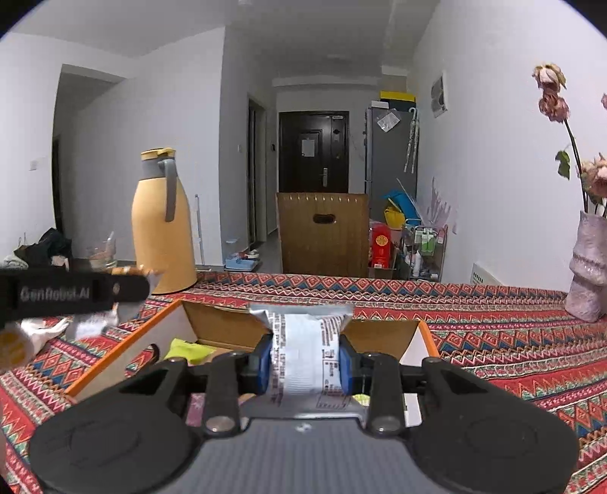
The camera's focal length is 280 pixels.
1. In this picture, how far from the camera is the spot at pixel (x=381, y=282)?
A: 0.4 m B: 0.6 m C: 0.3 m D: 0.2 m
B
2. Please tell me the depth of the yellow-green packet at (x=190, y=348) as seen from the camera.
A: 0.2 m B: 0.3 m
B
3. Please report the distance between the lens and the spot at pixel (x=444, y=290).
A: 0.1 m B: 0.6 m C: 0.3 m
B
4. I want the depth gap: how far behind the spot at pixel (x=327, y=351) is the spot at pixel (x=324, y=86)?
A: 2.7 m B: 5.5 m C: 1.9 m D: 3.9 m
D
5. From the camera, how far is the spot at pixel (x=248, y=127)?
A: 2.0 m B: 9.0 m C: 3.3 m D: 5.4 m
C
